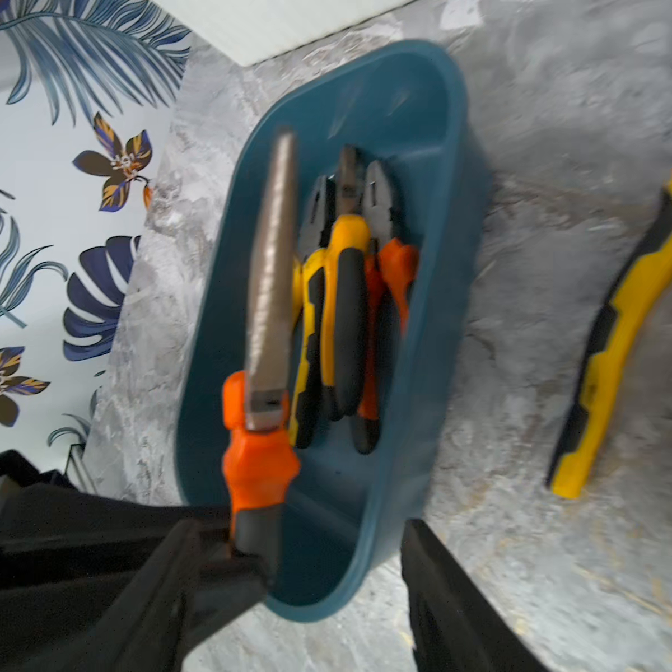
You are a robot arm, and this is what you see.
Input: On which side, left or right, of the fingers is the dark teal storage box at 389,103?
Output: Easy: right.
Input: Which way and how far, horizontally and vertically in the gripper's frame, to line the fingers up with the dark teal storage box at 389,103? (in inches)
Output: Move the gripper 1.8 in right and 3.9 in up.
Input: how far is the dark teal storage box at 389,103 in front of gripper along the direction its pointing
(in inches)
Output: Approx. 6.8 in.
